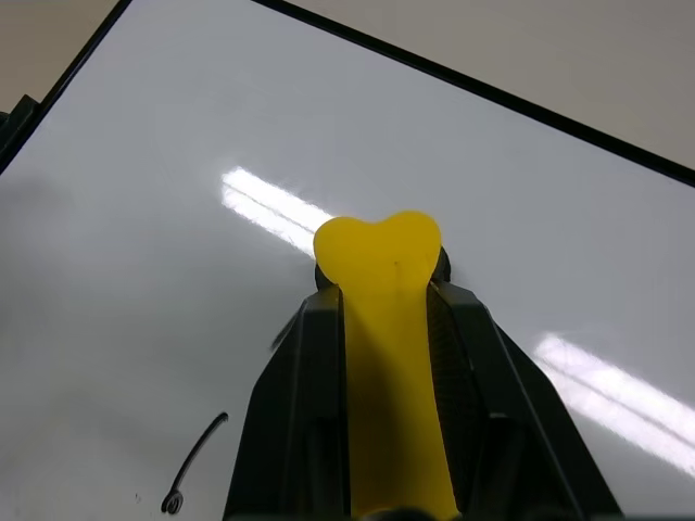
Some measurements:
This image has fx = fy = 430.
**What distance is point (553, 433) from the camera at? Answer in inches. Number only.**
2.4

**What distance is point (409, 395) from the camera at? Answer in inches. Number only.**
3.7

**What distance is point (366, 284) from the camera at? Answer in inches. Number only.**
4.0

**What distance is point (302, 335) from the camera at? Answer in inches. Number only.**
2.9

**What distance is point (378, 364) from the camera at? Answer in inches. Number only.**
3.8

**What distance is point (450, 355) from the camera at? Answer in inches. Number only.**
3.0

